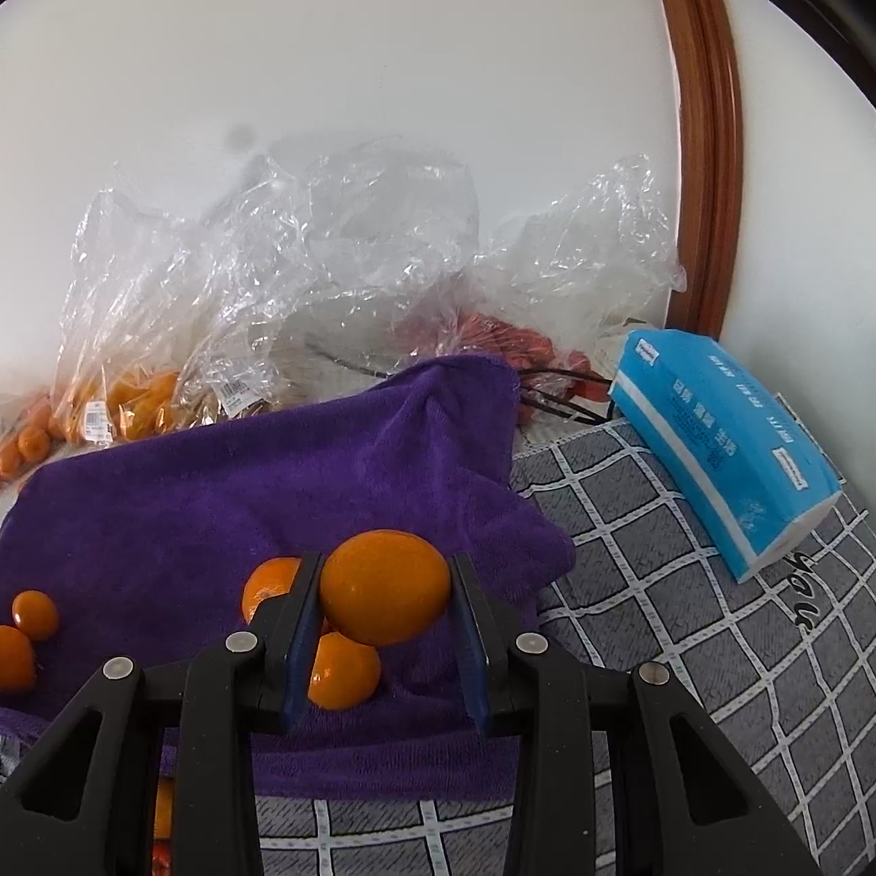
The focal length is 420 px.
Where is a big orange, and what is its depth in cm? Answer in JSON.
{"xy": [384, 585], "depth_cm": 9.6}
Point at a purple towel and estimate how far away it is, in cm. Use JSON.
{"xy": [144, 540], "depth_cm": 23.3}
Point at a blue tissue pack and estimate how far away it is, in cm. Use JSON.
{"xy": [683, 405], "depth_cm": 18.4}
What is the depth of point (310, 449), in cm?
26.3
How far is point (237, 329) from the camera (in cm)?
27.3
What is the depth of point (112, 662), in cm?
6.2
